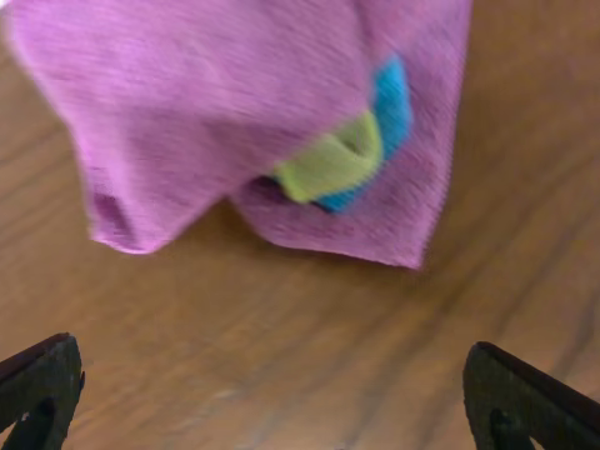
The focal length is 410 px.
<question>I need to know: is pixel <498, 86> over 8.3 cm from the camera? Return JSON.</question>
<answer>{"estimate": true}</answer>
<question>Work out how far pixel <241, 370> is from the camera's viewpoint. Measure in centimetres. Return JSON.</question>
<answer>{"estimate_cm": 17.3}</answer>
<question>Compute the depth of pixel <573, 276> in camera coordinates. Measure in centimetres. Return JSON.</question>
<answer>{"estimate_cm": 16.0}</answer>
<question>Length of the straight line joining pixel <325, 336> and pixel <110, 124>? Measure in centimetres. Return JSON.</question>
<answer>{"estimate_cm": 12.1}</answer>
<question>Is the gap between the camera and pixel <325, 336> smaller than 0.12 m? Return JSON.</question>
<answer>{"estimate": false}</answer>
